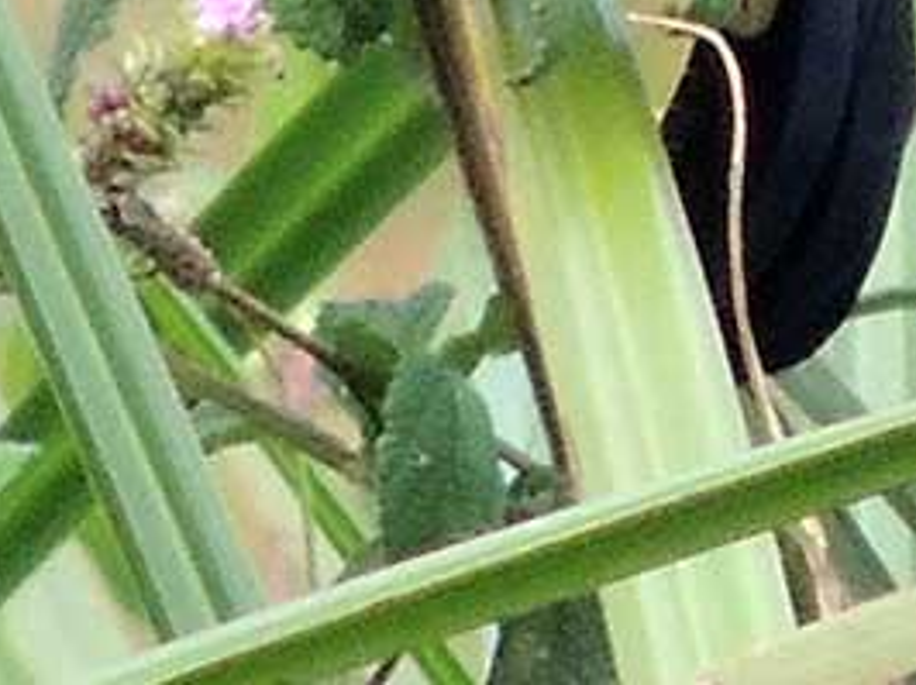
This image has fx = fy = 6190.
**Question:** Estimate depth: the thin twig at column 738, row 280.
**Answer:** Approximately 606 millimetres

